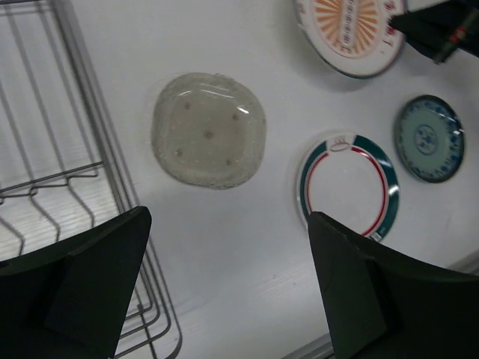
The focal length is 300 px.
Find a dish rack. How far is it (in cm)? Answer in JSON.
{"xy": [65, 179], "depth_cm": 32.7}
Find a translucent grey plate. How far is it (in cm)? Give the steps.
Location: (208, 129)
Endpoints: (153, 123), (265, 137)
Size in the image = sqrt((265 - 153)^2 + (137 - 123)^2) = 113 px
Real size: about 15.0 cm
Distance from the camera = focal length * real size / size in the image = 300 * 15.0 / 113 = 39.8 cm
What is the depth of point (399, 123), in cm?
48.3
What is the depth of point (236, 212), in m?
0.388
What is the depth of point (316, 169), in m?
0.426
